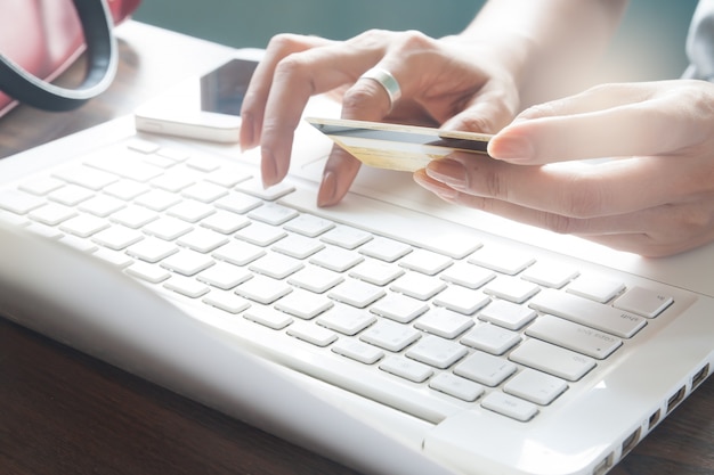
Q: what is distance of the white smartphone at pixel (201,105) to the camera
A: 67.9 centimeters
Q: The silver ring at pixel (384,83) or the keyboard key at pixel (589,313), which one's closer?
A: the keyboard key
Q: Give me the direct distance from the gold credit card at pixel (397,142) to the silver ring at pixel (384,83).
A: 13.4 centimeters
